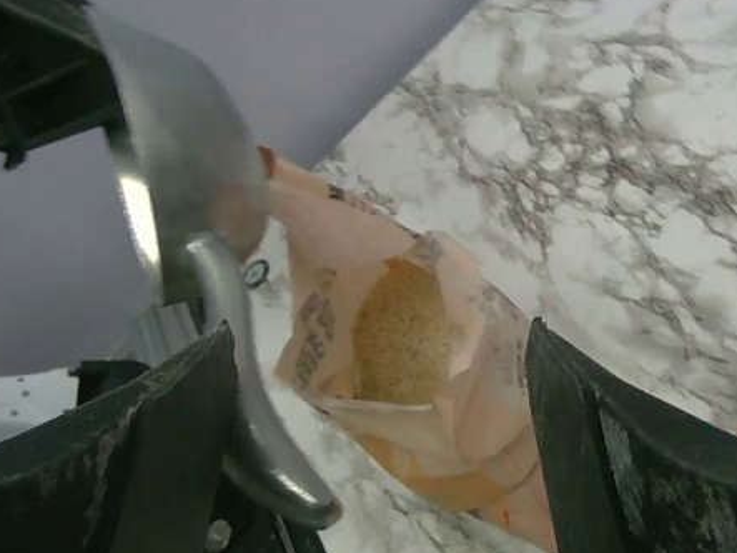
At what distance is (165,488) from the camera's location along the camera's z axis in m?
0.106

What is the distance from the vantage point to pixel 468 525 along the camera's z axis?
453 millimetres

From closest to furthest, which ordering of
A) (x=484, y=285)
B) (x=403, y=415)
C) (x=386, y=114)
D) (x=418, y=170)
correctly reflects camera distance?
(x=403, y=415) → (x=484, y=285) → (x=418, y=170) → (x=386, y=114)

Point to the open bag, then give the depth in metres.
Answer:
(453, 388), 0.306 metres

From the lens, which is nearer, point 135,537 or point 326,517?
point 135,537

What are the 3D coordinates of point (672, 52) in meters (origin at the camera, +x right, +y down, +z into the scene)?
(0.274, -0.202, 0.565)

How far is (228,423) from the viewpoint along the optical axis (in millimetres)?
142

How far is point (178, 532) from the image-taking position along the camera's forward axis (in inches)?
4.44

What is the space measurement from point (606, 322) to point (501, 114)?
0.280 m

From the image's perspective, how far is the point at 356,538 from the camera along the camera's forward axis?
0.502 meters

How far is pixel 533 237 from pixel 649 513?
49.4cm

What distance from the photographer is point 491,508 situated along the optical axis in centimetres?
40.5

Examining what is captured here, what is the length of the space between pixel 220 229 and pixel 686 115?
46.1cm

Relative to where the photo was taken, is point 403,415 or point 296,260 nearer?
point 403,415

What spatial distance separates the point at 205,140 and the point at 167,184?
0.059ft

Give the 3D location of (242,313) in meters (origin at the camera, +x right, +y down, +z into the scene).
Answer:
(-0.033, 0.010, 0.173)

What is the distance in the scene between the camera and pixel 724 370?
40.1 cm

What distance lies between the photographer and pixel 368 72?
826 mm
